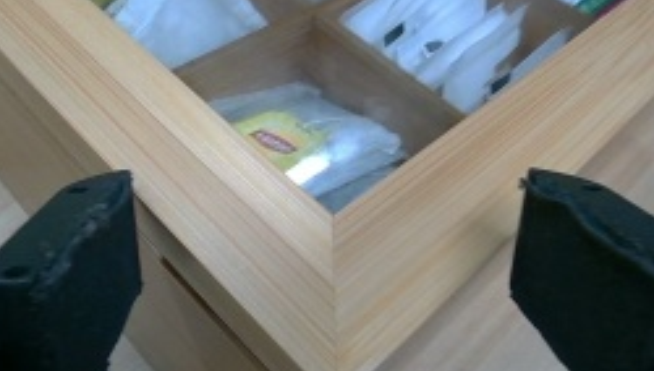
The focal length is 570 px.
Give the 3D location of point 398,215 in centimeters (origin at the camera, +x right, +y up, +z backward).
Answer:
(1.3, -0.6, -10.7)

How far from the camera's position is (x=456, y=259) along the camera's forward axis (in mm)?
99

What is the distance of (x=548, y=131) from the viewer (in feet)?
0.414

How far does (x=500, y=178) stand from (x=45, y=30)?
0.316 ft

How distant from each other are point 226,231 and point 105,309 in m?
0.027

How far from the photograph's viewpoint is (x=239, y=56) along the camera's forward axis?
0.149 metres

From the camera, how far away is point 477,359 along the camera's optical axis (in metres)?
0.185

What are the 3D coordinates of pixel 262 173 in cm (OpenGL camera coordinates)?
(-1.2, 0.2, -10.9)

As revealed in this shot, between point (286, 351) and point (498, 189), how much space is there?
0.051 meters

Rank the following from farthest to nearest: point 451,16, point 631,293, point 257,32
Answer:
point 451,16 > point 257,32 > point 631,293

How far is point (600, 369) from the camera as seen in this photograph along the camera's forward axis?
0.266 feet

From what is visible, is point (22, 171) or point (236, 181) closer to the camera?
point (236, 181)

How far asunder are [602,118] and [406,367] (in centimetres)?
9.3

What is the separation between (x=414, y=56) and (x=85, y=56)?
89 millimetres

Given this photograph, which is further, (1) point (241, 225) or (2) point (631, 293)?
(1) point (241, 225)

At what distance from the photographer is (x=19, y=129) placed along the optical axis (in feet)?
0.443

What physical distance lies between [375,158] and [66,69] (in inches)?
2.94

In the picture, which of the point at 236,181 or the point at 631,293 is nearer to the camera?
the point at 631,293

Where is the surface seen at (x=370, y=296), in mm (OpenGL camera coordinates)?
(7, -20, -99)

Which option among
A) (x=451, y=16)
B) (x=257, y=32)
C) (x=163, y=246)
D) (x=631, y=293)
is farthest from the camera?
(x=451, y=16)

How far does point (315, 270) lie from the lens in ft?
0.328

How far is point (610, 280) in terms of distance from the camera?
79 millimetres

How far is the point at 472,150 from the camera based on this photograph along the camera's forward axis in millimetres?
116
